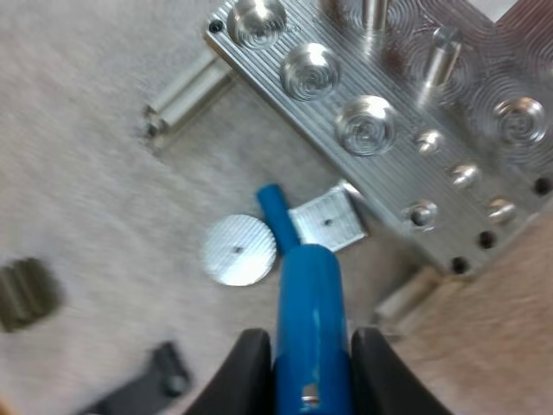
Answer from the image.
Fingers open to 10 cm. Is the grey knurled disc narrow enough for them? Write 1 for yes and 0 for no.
1
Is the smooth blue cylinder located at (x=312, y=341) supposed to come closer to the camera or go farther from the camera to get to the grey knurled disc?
Farther.
